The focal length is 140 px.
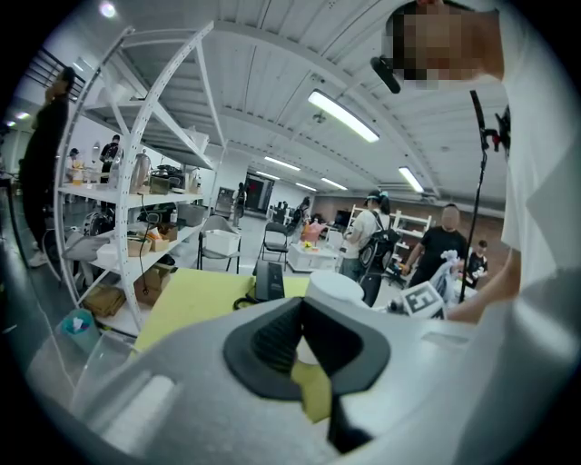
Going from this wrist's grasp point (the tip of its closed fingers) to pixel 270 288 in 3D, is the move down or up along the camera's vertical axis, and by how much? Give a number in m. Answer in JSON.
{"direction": "down", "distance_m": 0.175}

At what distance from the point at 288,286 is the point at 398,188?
4848 millimetres

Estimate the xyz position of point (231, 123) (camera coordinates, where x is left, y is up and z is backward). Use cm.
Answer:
(172.7, 274.0, -276.9)

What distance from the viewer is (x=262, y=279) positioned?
528 millimetres

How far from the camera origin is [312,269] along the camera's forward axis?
2.642 m

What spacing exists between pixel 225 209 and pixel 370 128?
17.426 ft

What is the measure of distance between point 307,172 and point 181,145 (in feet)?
14.259

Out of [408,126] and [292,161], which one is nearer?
[408,126]

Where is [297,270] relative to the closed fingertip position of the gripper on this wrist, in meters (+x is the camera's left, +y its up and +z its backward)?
(0.030, -0.682, -2.379)

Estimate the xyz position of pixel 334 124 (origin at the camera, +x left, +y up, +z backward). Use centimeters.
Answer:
(-69.4, 205.1, -221.4)

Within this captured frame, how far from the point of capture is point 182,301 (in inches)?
14.01

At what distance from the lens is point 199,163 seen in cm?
142.3

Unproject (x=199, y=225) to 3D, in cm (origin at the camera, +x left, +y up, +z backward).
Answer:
(131.7, 6.8, -158.4)

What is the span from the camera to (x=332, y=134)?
101.44 inches

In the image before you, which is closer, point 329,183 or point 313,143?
point 313,143

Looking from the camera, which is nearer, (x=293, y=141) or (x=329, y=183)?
(x=293, y=141)

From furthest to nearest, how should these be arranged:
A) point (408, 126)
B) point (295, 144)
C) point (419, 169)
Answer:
point (295, 144) > point (419, 169) > point (408, 126)

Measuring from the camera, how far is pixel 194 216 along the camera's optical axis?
4.891 feet

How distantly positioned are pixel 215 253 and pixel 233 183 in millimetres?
4285

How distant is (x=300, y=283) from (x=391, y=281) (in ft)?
11.766

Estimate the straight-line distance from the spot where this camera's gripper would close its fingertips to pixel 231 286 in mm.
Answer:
549

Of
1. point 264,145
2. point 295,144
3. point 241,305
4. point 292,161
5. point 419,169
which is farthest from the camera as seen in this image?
point 292,161

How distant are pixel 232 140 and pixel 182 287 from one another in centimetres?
499.0

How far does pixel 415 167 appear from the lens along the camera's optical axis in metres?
2.495

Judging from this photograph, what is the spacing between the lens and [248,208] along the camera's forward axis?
16.211 ft

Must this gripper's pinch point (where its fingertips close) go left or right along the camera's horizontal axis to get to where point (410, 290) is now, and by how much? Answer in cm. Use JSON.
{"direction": "right", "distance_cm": 21.5}

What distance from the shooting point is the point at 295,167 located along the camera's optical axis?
4.353 m
